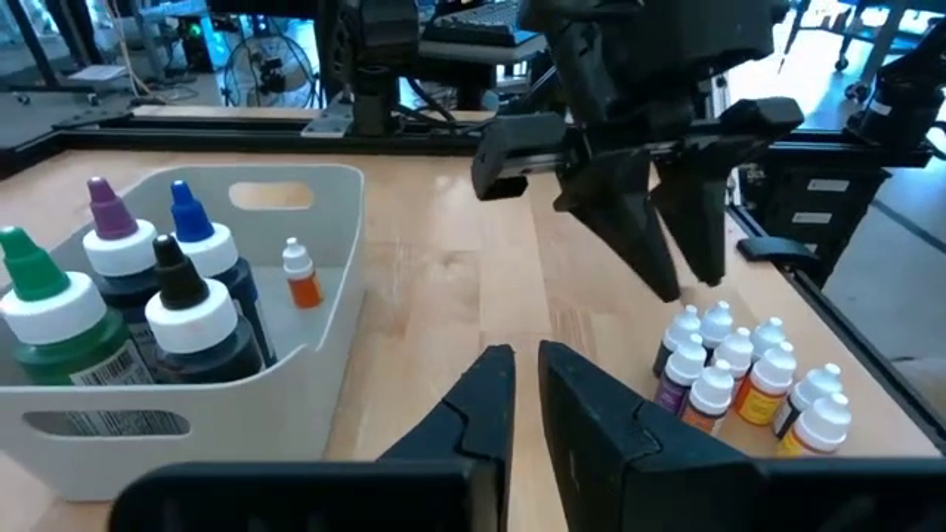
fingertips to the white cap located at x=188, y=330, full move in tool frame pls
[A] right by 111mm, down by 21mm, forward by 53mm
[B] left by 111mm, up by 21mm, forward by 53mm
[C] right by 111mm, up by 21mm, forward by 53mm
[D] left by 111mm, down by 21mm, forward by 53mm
D
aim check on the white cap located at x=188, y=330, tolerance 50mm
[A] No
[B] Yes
A
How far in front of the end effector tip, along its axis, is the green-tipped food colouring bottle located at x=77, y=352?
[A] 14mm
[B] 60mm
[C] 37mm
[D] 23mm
B
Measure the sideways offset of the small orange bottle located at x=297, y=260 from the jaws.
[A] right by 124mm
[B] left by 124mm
B
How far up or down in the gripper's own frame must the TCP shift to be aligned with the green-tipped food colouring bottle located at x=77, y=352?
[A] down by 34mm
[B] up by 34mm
A
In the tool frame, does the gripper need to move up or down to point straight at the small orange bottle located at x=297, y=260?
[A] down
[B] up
A
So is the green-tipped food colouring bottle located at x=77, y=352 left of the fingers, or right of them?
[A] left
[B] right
A
